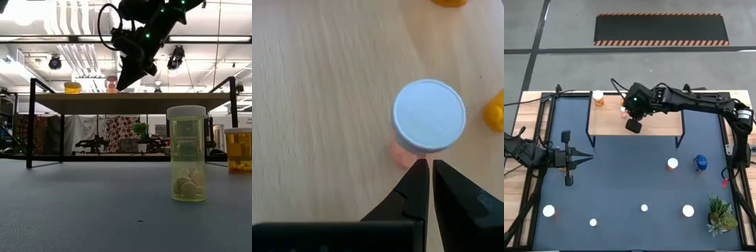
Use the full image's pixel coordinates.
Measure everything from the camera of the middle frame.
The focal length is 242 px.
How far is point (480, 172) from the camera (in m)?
0.145
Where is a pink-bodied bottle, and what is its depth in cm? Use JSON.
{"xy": [428, 122], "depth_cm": 8.4}
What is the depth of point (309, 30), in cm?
15.8
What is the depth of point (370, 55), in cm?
15.8
